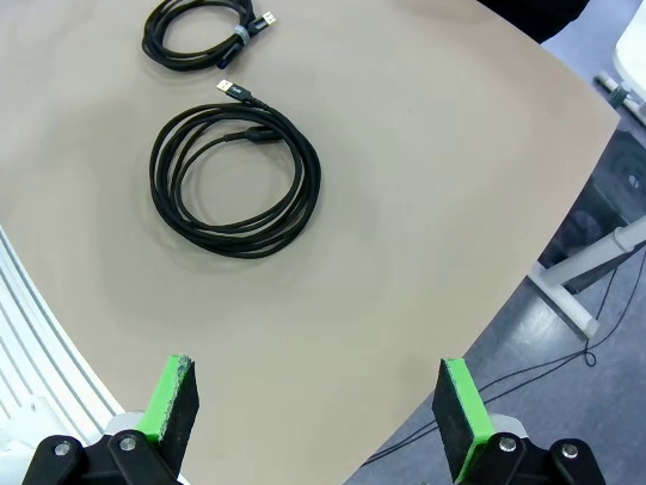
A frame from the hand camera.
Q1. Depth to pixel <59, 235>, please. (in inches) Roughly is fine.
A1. 15

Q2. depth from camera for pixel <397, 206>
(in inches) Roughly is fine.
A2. 15

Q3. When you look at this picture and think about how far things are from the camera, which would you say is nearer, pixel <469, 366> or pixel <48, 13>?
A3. pixel <48, 13>

